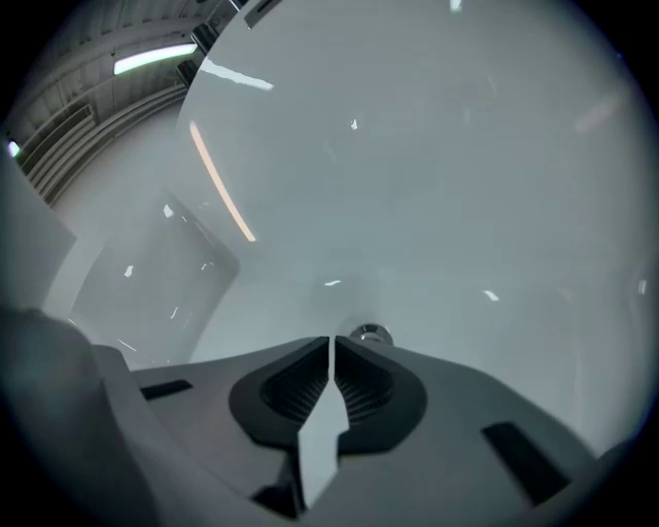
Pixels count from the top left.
In terms of distance to the camera, which is greater: the point at (365,349) or the point at (445,178)?
=> The point at (445,178)
what is distance between the point at (365,349) and the point at (445,178)
Answer in cm. Write numbers in words.
=> Thirty-four centimetres
